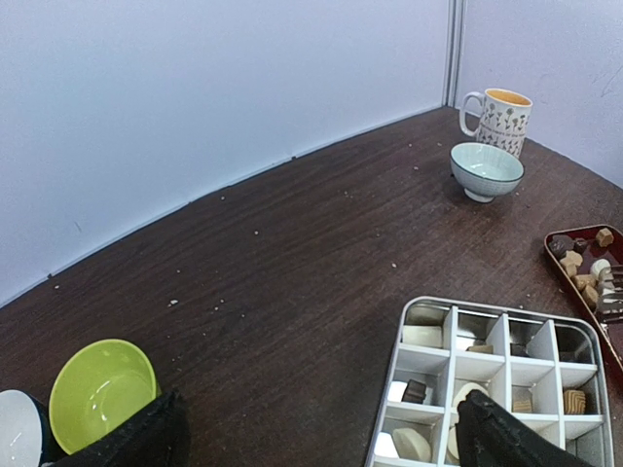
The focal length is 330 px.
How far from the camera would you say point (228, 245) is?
406 millimetres

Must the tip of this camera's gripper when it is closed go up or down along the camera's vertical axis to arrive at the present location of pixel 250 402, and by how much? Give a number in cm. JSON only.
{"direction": "down", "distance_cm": 8.4}

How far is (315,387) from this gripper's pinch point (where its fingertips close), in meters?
0.184

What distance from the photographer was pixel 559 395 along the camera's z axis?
0.594ft

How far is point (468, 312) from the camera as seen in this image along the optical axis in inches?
9.93

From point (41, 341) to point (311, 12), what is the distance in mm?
635

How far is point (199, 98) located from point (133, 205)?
0.192 metres

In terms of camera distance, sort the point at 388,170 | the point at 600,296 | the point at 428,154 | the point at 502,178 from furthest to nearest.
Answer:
the point at 428,154 → the point at 388,170 → the point at 502,178 → the point at 600,296

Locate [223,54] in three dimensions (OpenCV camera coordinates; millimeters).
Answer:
(-144, -280, 419)

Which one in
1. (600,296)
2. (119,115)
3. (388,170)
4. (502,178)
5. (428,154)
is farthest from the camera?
(428,154)

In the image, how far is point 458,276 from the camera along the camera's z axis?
0.342m

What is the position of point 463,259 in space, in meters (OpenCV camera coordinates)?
(0.169, 0.019, 0.360)

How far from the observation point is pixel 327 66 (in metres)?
0.534

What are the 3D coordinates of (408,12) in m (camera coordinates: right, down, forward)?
(0.190, -0.494, 0.565)

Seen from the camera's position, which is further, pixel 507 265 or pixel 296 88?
pixel 296 88

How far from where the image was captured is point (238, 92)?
0.467 metres

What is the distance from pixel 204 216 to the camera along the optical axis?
455 millimetres

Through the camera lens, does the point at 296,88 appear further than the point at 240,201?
Yes

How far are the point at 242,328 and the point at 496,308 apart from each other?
0.778 feet

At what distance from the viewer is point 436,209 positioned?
1.420ft

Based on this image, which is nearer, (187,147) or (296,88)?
(187,147)

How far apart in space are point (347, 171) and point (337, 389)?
35.6cm

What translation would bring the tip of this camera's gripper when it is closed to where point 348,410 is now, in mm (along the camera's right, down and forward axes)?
(22, 85, 153)

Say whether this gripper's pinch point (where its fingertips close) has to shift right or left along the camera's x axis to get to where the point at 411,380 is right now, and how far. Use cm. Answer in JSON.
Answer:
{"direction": "right", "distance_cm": 7.0}

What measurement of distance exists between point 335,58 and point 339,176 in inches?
9.16

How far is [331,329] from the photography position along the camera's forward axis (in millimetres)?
306

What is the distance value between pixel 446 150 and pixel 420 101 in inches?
9.37
